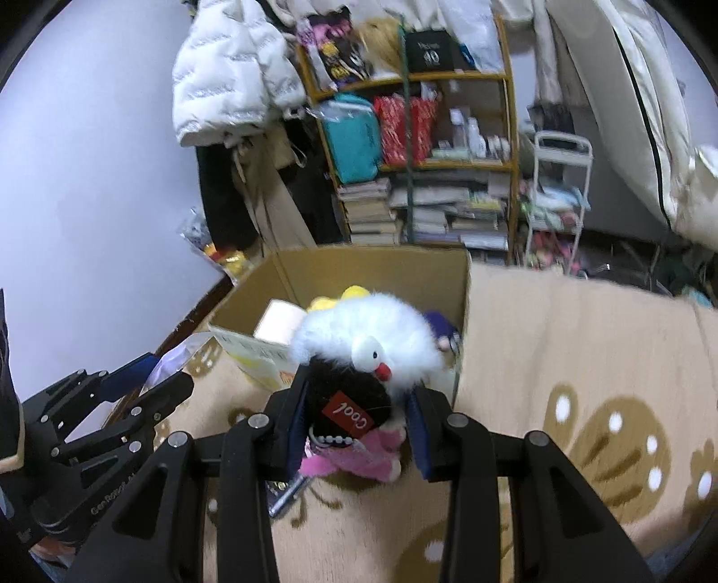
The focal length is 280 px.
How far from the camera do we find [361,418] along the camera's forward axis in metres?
0.094

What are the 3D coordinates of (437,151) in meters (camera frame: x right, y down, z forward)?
(0.283, -0.520, 0.861)

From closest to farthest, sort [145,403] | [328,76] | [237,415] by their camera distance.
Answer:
[145,403], [237,415], [328,76]

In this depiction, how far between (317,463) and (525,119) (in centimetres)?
118.4

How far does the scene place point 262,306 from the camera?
332mm

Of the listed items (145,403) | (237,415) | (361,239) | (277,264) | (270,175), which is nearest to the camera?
(145,403)

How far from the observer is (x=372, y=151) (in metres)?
0.862

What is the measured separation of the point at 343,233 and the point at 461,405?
3.274 feet

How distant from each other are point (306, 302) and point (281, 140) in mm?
834

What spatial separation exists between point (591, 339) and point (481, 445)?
0.333 meters

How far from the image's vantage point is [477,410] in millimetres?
248

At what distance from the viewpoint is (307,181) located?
108.1 cm

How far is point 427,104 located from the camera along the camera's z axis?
721mm

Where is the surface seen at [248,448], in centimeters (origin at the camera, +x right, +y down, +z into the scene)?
(-2.9, 4.1, 6.2)

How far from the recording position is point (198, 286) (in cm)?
114.7

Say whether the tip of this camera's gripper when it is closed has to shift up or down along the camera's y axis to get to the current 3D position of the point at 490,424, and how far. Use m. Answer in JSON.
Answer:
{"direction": "down", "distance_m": 0.090}

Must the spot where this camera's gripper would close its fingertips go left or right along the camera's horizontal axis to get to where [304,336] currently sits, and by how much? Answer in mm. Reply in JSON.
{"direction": "left", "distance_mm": 23}

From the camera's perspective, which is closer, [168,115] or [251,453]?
[251,453]

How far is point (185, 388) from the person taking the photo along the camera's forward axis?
0.137m

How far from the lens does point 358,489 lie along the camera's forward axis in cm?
21.4

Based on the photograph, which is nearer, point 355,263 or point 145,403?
point 145,403

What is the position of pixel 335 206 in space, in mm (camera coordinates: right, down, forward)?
(-91, -371, 1080)

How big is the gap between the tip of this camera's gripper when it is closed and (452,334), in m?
0.188

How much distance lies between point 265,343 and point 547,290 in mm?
385

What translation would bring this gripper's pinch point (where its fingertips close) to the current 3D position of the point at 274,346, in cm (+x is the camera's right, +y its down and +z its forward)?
(-6.8, 0.3, 8.4)

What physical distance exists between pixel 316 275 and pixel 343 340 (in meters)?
0.253

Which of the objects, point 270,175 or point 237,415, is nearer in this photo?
point 237,415
